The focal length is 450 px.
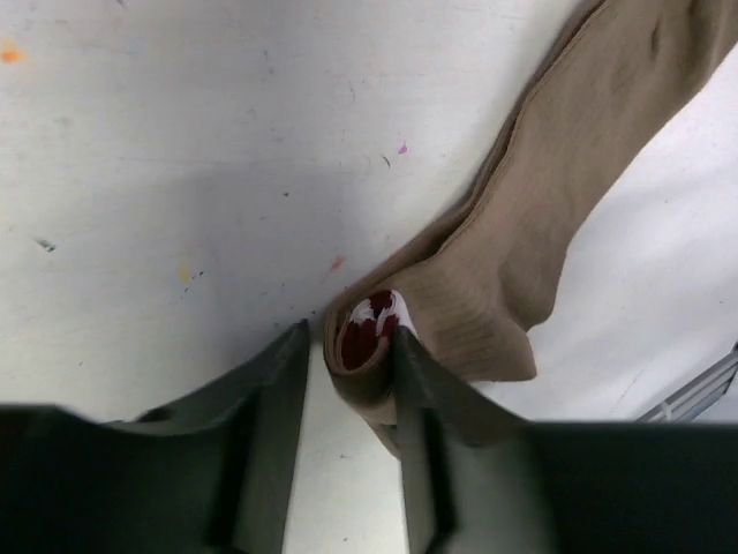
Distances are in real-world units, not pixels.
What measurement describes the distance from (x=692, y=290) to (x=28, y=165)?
1.323 feet

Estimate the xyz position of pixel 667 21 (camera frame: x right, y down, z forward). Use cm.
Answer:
(11.9, -10.3, 17.8)

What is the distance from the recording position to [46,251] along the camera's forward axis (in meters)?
0.102

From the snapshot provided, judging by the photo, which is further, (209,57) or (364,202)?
(364,202)

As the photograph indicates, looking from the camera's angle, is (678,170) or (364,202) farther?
(678,170)

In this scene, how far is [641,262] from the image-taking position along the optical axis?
270mm

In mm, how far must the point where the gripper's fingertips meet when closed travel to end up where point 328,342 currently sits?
8

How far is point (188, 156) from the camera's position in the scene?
0.359ft

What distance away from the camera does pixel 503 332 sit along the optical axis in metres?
0.192

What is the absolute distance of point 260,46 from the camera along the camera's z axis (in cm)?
10.7

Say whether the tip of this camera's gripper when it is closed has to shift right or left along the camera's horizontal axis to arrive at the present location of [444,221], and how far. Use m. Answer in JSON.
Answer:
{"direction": "right", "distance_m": 0.034}

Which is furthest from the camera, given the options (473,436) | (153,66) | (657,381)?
(657,381)

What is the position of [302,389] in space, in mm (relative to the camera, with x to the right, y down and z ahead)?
(-20, 34, 139)

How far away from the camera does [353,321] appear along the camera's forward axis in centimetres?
15.0

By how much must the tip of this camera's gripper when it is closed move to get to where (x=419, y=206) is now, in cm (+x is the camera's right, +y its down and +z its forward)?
(2.4, -4.3, 0.7)

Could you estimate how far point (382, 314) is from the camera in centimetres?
15.0

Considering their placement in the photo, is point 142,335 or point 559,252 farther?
point 559,252

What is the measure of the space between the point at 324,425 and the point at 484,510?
137 millimetres

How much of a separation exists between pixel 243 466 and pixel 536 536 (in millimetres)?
52

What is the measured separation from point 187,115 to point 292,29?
0.033 meters

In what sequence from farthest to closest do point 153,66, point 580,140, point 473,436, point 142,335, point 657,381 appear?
point 657,381
point 580,140
point 142,335
point 153,66
point 473,436

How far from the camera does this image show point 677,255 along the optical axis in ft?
0.969

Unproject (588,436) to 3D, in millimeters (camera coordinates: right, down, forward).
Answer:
(17, 12, 34)

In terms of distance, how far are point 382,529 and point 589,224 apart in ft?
0.634

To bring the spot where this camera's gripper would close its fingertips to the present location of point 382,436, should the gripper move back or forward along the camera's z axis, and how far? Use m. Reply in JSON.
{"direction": "forward", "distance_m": 0.030}

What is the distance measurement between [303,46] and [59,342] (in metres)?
0.096

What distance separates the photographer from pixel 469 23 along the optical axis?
0.441ft
